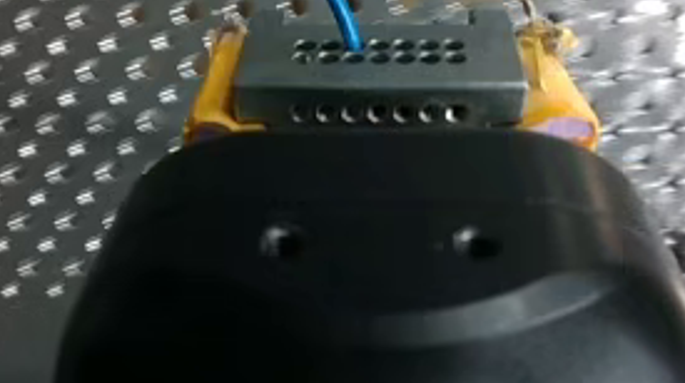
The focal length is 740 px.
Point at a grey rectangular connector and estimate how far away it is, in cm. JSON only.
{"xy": [437, 73], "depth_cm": 12.2}
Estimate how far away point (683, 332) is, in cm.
7.7
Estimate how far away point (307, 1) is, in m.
0.268
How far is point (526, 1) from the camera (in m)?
0.259
